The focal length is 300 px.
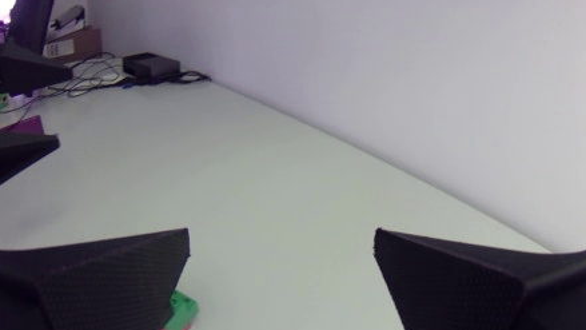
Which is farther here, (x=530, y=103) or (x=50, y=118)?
(x=50, y=118)

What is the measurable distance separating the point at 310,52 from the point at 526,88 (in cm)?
46.0

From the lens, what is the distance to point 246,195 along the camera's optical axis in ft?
1.512

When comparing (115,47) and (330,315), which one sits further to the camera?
(115,47)

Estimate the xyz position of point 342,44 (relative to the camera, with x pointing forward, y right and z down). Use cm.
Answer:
(59.3, 10.4, -24.9)

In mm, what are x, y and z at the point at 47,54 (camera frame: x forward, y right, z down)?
(1479, -1690, -755)

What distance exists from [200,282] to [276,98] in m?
0.555

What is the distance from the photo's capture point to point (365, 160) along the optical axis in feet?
1.957

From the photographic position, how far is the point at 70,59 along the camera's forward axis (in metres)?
1.597

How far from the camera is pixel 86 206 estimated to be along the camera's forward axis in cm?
38.0

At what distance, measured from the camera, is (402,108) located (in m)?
0.555

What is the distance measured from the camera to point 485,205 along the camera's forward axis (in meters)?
0.494

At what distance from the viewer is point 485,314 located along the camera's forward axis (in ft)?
0.170

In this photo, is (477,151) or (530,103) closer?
(530,103)

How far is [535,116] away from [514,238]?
0.705ft

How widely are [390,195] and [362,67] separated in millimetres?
263

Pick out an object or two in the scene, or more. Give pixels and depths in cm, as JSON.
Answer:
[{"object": "green brick", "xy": [176, 321], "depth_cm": 24.0}]

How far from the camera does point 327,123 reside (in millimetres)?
691
